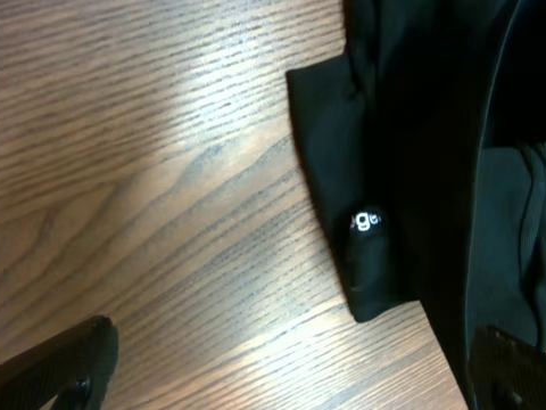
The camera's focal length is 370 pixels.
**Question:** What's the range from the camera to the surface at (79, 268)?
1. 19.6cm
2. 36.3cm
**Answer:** 1

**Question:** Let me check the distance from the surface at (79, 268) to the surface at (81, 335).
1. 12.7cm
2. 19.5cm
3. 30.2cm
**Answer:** 1

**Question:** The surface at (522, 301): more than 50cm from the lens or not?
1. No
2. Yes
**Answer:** 1

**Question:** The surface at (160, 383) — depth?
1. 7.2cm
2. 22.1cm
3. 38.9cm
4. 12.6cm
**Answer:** 2

